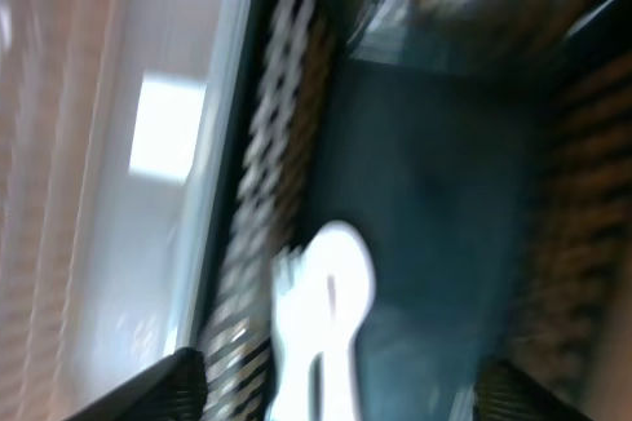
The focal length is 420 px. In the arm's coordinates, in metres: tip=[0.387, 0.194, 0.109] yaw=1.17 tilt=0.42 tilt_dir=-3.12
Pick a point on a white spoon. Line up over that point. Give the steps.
White spoon: pixel (337, 258)
Where the gripper would land: (382, 288)
Offset right in the image ~ -0.023 m
Offset up in the image ~ 0.015 m
Image right, in the arm's axes = (cos(yaw), sin(yaw)) = (cos(1.17), sin(1.17)) = (0.390, 0.921)
Image up, in the arm's axes = (-sin(yaw), cos(yaw)) = (-0.921, 0.390)
Move = offset right * image right + offset up * image up = -0.023 * (0.390, 0.921) + 0.015 * (-0.921, 0.390) = (-0.023, -0.015) m
New position = tip + move = (0.387, 0.194) + (-0.023, -0.015) = (0.364, 0.179) m
Distance to move = sqrt((-0.023)**2 + (-0.015)**2) = 0.027 m
Lined up before moving (within 0.02 m)? 0.027 >= 0.02, so no
